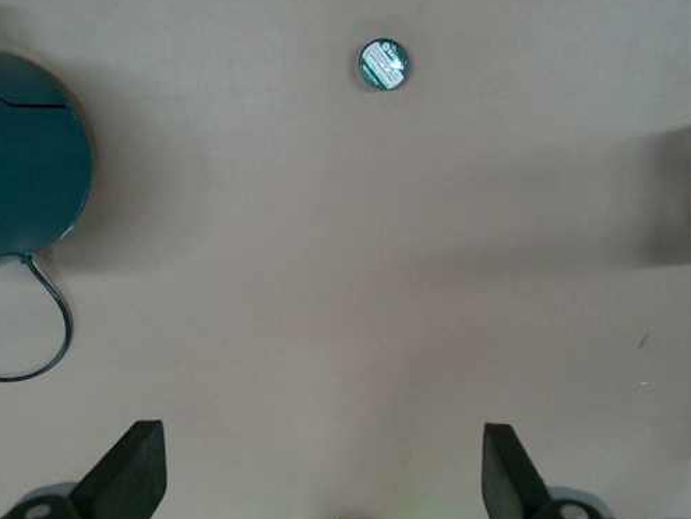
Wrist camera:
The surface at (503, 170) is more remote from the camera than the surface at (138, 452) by forty-eight centimetres.
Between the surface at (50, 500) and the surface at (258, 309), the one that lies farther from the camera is the surface at (258, 309).
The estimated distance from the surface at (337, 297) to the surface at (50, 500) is fifty-five centimetres.
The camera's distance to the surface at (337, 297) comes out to sixty-six centimetres.
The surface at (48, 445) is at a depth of seventy-two centimetres.
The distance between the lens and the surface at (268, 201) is sixty-three centimetres.
